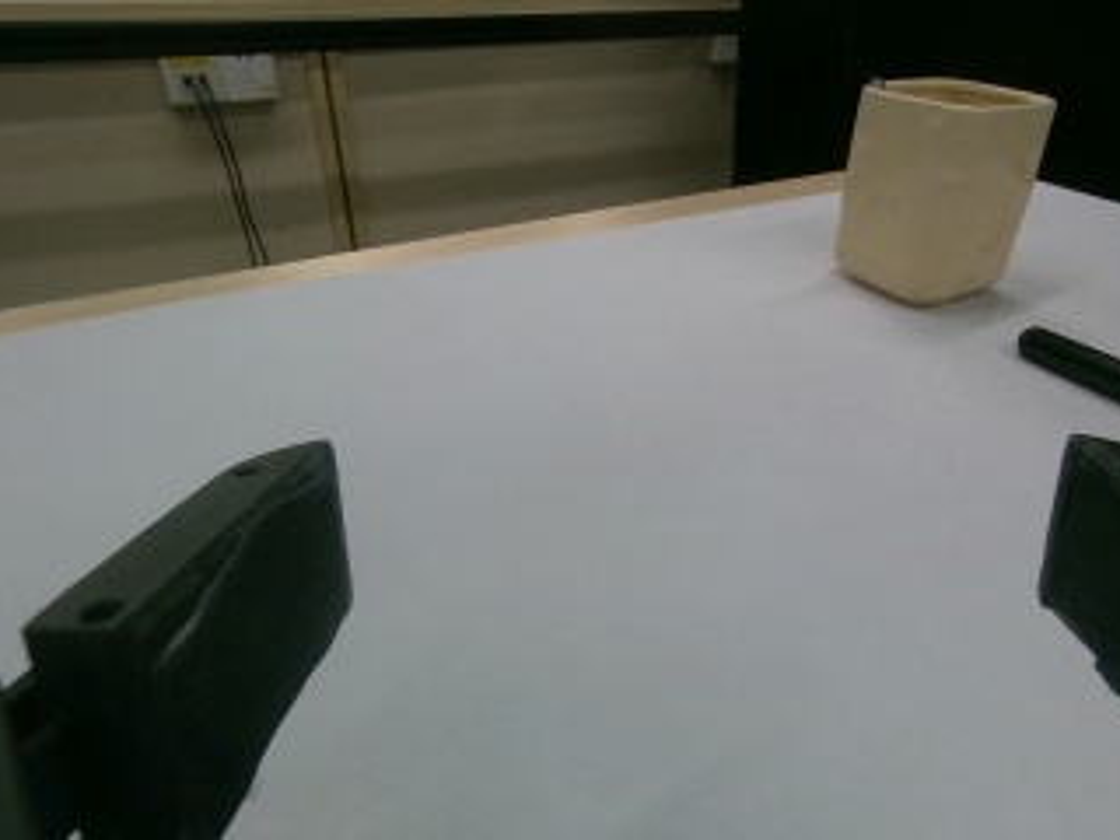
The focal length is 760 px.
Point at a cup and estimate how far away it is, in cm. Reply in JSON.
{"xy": [943, 183], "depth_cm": 38.8}
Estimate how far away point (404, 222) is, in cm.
153.7
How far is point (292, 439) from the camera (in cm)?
30.4
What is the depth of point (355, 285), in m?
0.433
